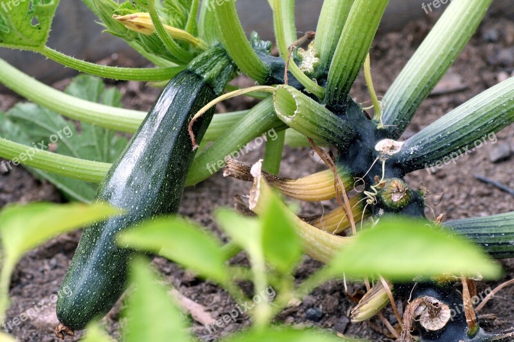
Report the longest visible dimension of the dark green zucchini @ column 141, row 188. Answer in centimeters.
~20.4cm
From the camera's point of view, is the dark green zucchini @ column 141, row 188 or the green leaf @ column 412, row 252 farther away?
The dark green zucchini
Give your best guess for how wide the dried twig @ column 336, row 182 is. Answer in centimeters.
~0.5cm
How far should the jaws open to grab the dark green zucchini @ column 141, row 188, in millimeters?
~48mm
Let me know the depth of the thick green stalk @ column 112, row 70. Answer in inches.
~21.5in
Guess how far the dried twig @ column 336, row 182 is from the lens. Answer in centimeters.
~52.1cm
